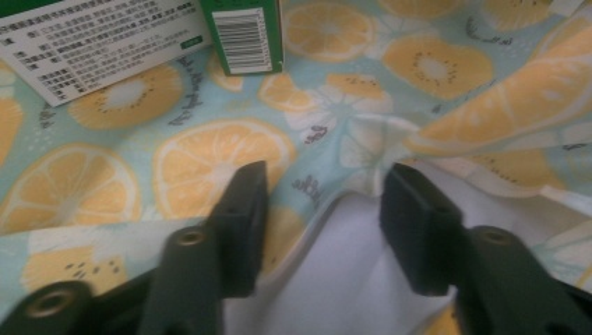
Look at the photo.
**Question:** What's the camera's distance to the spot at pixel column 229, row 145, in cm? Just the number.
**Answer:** 12.1

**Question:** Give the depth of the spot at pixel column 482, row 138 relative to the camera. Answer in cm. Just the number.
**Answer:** 9.3

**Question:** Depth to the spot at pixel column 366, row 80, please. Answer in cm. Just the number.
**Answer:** 13.8

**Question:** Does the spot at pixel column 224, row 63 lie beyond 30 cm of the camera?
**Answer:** nope

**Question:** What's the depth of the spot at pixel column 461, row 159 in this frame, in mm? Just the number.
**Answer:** 95

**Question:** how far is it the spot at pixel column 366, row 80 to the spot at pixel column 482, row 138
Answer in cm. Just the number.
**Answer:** 6.0

